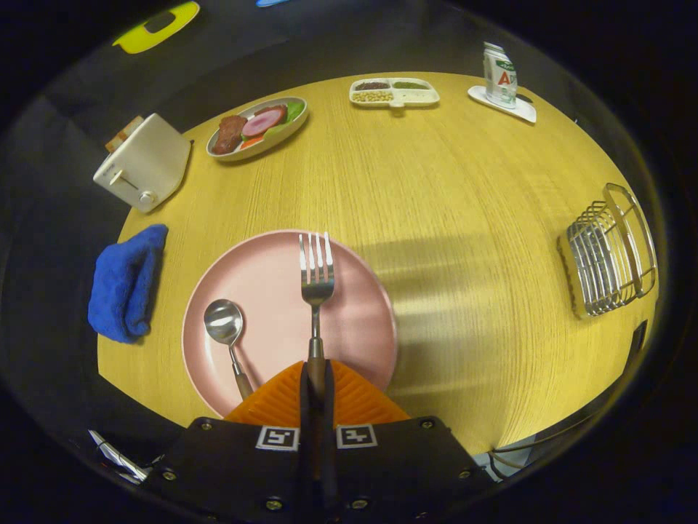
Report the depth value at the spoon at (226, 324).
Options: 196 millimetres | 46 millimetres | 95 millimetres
196 millimetres

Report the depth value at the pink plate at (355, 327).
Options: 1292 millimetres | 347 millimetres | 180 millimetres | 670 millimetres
180 millimetres

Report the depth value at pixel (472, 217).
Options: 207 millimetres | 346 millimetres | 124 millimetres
207 millimetres

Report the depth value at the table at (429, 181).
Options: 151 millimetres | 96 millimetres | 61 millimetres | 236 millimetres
236 millimetres

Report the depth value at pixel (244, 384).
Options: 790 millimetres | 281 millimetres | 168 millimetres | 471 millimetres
168 millimetres

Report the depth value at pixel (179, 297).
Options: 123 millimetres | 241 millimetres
241 millimetres

